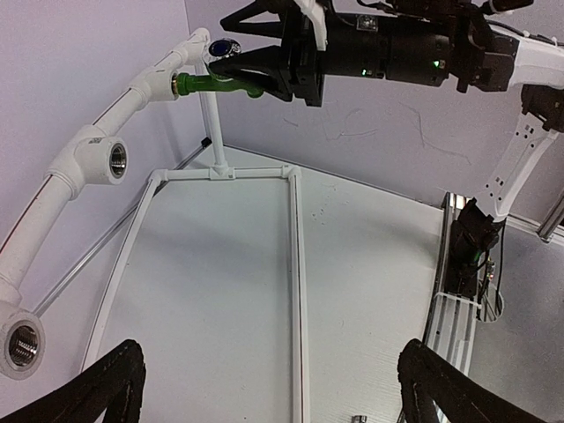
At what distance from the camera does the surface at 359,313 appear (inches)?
about 19.7in
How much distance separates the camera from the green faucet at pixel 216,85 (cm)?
about 30.2cm
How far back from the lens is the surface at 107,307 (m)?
about 0.511m
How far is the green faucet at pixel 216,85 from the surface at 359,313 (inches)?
about 17.1in
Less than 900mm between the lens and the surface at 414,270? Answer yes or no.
yes
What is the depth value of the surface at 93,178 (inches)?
about 7.6in
